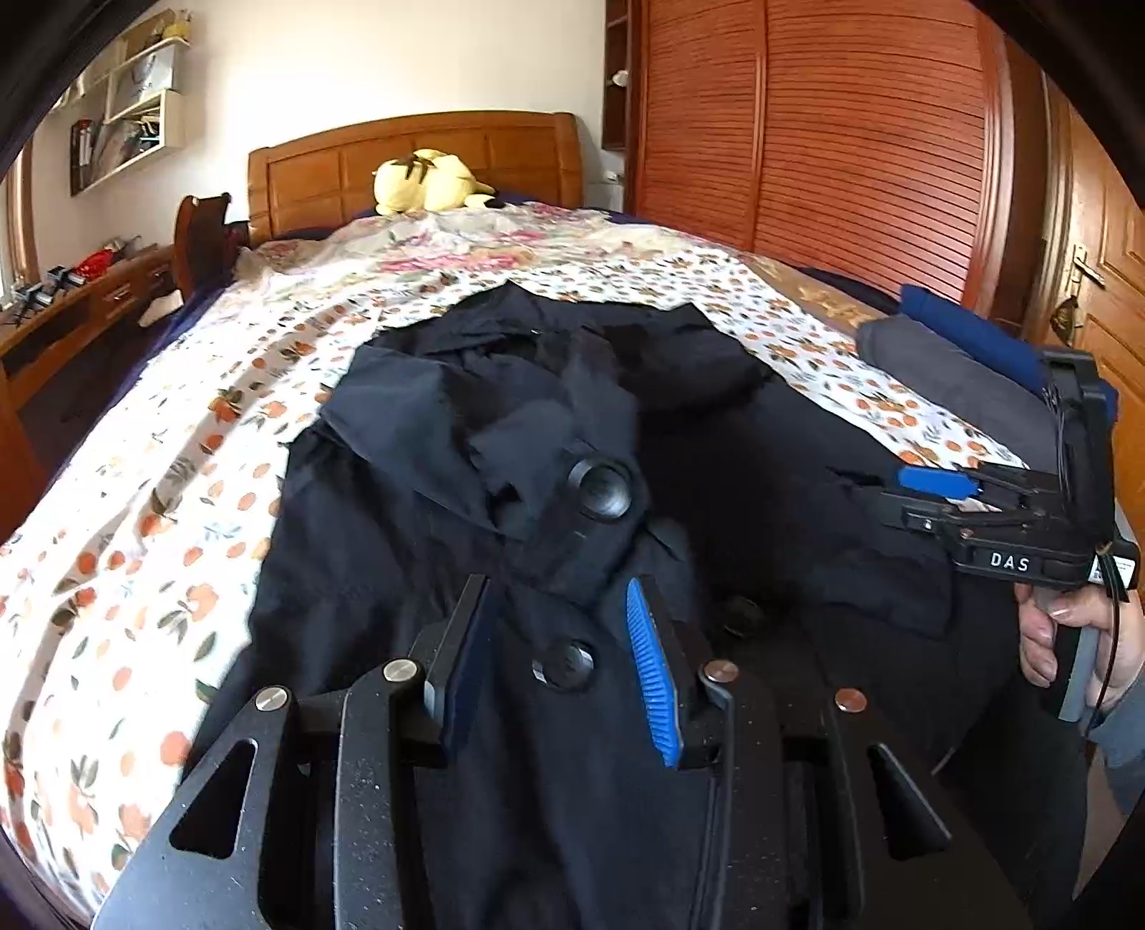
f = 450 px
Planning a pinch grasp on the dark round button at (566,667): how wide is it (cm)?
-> 2.5 centimeters
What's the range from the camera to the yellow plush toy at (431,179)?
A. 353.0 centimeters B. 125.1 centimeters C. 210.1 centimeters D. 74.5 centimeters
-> B
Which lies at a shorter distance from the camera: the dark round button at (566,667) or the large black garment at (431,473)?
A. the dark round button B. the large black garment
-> A
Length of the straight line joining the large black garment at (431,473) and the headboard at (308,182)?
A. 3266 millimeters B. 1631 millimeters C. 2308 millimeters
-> B
